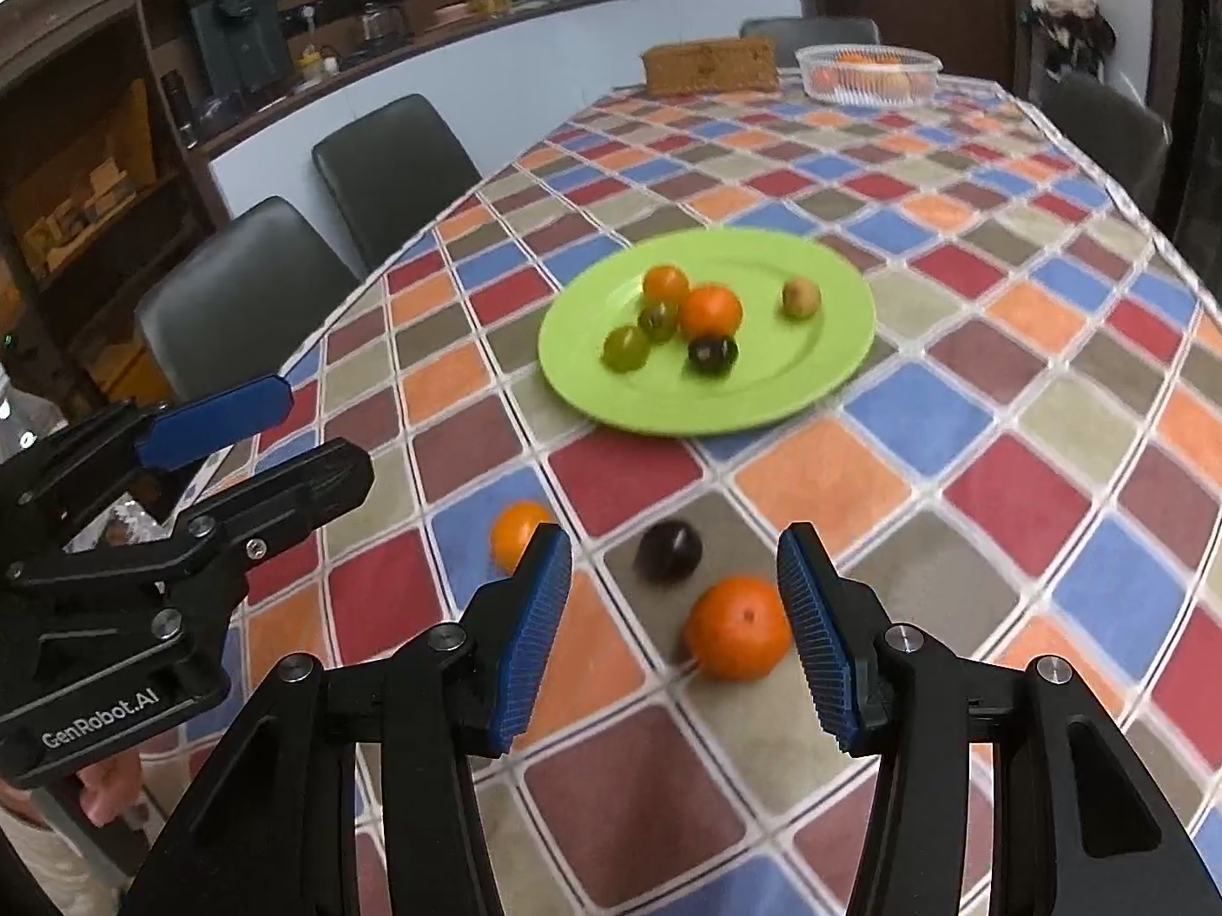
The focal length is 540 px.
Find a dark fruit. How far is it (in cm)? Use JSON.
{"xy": [668, 551], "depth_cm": 21.7}
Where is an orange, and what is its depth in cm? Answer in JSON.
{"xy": [736, 626], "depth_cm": 17.6}
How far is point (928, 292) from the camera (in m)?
0.35
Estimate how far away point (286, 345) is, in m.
0.69
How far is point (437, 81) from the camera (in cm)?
112.6
